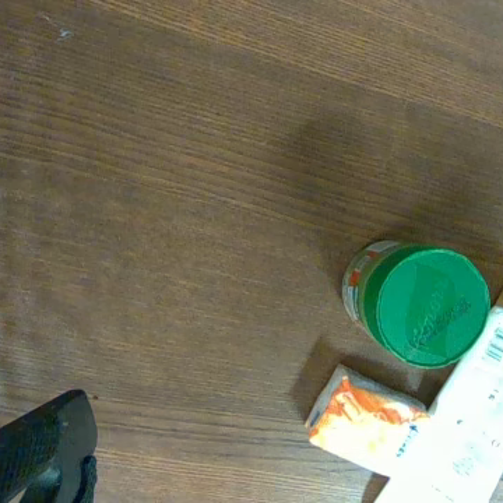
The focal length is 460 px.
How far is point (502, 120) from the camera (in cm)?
33.4
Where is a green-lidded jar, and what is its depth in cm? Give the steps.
Position in the image: (414, 287)
Edge pixels: (383, 345), (447, 250)
Span in the image = √((447 - 383)² + (345 - 250)²) = 115 px
Physical span ≈ 6.1 cm
Depth = focal length · physical span / span in the image = 460 · 6.1 / 115 = 24.4 cm
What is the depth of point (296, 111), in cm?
30.7
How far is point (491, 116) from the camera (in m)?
0.333
